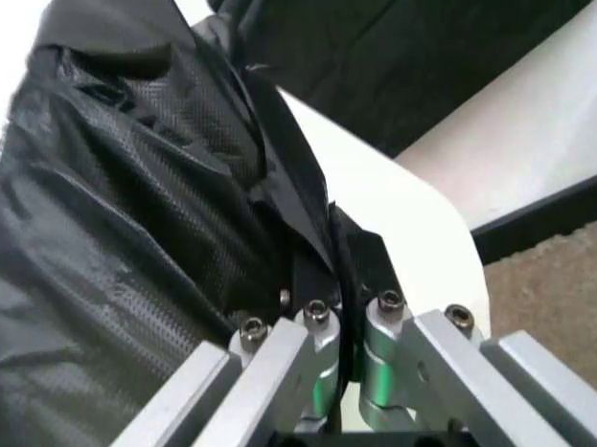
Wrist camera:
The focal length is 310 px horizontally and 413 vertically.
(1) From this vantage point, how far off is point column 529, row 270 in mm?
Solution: 415 millimeters
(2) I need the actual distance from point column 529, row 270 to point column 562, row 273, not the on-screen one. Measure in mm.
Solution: 37 millimeters
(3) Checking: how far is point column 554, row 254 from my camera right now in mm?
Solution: 401 millimeters
